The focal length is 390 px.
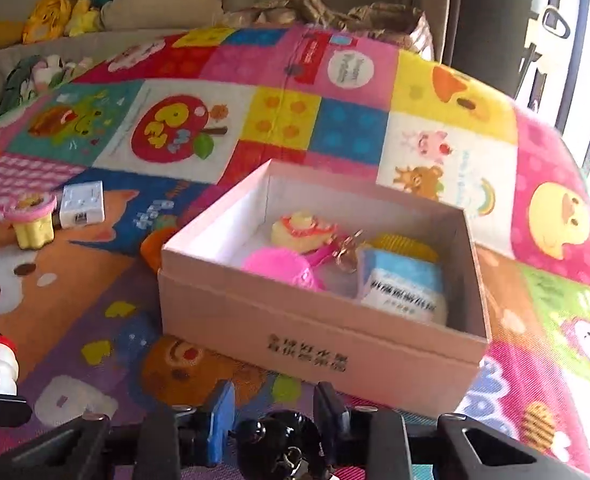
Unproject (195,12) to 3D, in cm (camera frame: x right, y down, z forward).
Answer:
(-31.7, -78.1, 116.5)

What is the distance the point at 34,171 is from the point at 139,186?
0.671 ft

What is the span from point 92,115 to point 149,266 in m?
0.42

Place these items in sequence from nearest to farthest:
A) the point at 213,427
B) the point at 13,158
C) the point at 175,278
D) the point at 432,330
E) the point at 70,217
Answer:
the point at 213,427 < the point at 432,330 < the point at 175,278 < the point at 70,217 < the point at 13,158

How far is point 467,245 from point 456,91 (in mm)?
376

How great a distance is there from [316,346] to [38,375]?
0.18 m

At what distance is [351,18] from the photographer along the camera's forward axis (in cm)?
82.5

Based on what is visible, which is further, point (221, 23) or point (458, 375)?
point (221, 23)

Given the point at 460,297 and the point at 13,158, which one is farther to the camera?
the point at 13,158

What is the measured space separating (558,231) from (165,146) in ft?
1.94

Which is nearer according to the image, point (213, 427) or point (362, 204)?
point (213, 427)

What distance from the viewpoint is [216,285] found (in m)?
0.23

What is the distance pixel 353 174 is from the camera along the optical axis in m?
0.54

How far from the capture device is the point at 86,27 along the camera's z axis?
1216mm

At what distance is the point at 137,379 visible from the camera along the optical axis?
0.731 feet

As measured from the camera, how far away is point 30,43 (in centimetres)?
128.2

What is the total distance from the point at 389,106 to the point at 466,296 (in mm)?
383

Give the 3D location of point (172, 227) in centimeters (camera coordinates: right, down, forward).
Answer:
(-12.3, -1.5, 39.5)

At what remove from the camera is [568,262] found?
1.576 ft

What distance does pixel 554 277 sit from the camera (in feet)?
1.49

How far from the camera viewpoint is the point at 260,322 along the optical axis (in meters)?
0.23

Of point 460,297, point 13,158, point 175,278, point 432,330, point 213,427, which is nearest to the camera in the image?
point 213,427

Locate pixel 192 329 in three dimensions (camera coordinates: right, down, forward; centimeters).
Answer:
(-6.6, 5.7, 24.8)
